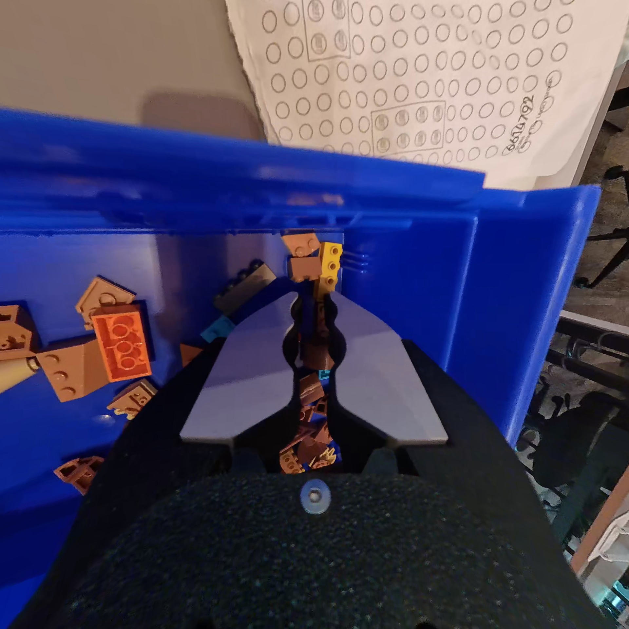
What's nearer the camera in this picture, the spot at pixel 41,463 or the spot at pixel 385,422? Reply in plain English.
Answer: The spot at pixel 385,422 is closer.
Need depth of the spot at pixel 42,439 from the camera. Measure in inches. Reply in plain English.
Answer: The spot at pixel 42,439 sits about 5.0 inches away.
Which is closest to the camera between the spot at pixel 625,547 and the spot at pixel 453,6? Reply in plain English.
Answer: The nearer one is the spot at pixel 453,6.
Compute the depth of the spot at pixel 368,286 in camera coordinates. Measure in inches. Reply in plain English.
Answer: Its depth is about 5.4 inches.
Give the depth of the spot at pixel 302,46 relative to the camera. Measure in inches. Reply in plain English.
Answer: I'd say 4.0 inches.
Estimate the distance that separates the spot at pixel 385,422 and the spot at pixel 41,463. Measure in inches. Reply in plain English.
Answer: About 6.7 inches apart.
